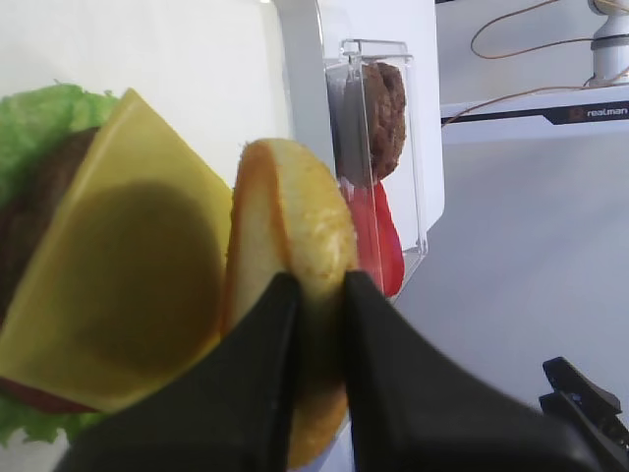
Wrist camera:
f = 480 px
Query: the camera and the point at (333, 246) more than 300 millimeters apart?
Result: nope
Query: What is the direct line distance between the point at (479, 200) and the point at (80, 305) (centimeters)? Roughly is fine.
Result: around 162 centimeters
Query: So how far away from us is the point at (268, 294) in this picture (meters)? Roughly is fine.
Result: around 0.10 meters
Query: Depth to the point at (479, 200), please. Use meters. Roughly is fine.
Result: around 1.62 meters
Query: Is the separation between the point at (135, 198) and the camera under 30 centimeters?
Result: yep
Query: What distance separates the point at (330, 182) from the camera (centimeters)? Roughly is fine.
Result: around 13 centimeters
